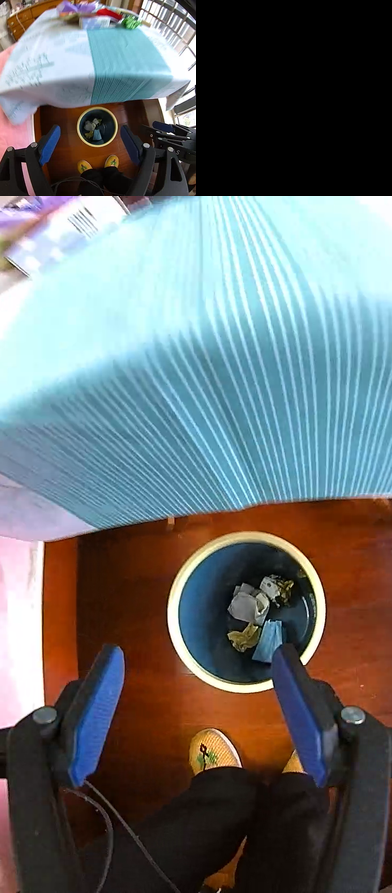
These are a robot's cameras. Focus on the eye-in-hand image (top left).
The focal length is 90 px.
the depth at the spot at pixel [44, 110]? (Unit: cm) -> 74.9 centimeters
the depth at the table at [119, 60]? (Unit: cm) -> 17.9 centimeters
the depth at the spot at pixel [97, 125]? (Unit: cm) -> 73.8 centimeters
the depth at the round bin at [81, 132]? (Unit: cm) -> 52.6 centimeters
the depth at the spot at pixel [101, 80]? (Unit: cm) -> 16.7 centimeters
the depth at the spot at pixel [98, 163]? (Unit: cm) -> 64.6 centimeters
